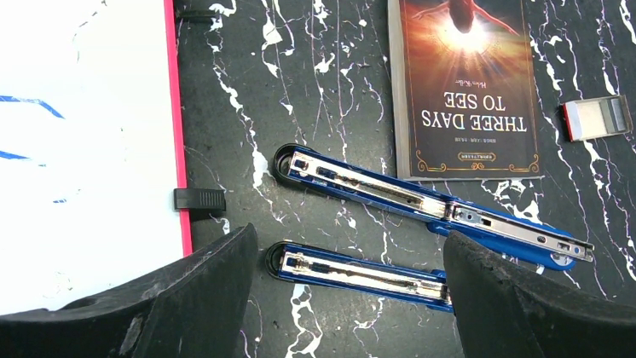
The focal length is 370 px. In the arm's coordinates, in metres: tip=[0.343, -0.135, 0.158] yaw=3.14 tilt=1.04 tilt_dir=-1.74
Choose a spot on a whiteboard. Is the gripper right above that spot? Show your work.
Whiteboard: at (92, 225)
Spot straight below the gripper: (298, 237)
Offset right in the image ≈ -0.117 m
Offset up in the image ≈ 0.005 m
Image right, in the arm's axes = (cos(yaw), sin(yaw)) = (cos(3.14), sin(3.14)) = (-1.000, 0.002)
Image up, in the arm's axes = (-sin(yaw), cos(yaw)) = (-0.002, -1.000)
Move = offset right · image right + offset up · image up = -0.117 · (-1.000, 0.002) + 0.005 · (-0.002, -1.000) = (0.117, -0.005) m
Target = tip + move = (0.343, -0.135) + (0.117, -0.005) = (0.460, -0.140) m
Distance to move = √(0.117² + (-0.005)²) = 0.117 m
Lined up (within 0.02 m)? 0.117 ≥ 0.02, so no
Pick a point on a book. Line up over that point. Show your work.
Book: at (466, 111)
Spot straight below the gripper: (298, 237)
Offset right in the image ≈ 0.142 m
Offset up in the image ≈ 0.110 m
Image right, in the arm's axes = (cos(yaw), sin(yaw)) = (cos(3.14), sin(3.14)) = (-1.000, 0.002)
Image up, in the arm's axes = (-sin(yaw), cos(yaw)) = (-0.002, -1.000)
Move = offset right · image right + offset up · image up = 0.142 · (-1.000, 0.002) + 0.110 · (-0.002, -1.000) = (-0.142, -0.110) m
Target = tip + move = (0.343, -0.135) + (-0.142, -0.110) = (0.201, -0.245) m
Distance to move = √((-0.142)² + (-0.110)²) = 0.180 m
Lined up before moving (within 0.02 m)? 0.180 ≥ 0.02, so no
